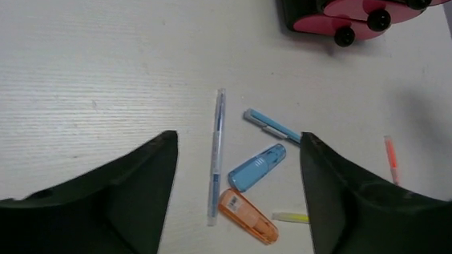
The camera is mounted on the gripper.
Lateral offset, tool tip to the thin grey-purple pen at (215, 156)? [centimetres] 3.2 cm left
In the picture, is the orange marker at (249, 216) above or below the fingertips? below
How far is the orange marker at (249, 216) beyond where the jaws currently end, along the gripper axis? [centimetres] roughly 4.1 cm
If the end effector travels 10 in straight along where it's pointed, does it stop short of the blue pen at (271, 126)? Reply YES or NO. NO
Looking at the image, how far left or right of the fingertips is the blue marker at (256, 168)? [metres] 0.014 m right
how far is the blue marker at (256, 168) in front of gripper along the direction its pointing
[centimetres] roughly 9.2 cm
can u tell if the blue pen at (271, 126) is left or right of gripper right
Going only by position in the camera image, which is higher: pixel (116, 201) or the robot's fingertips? the robot's fingertips
